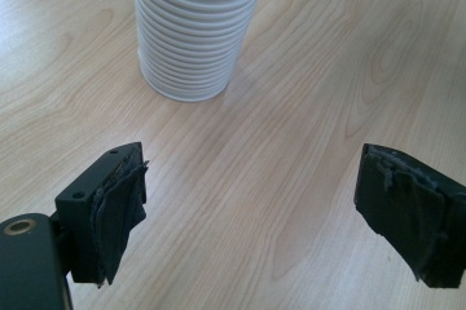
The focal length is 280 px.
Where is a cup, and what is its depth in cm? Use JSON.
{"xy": [190, 30], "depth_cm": 15.3}
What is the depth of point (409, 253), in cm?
6.3
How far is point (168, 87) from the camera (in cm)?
19.9
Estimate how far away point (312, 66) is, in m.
0.254
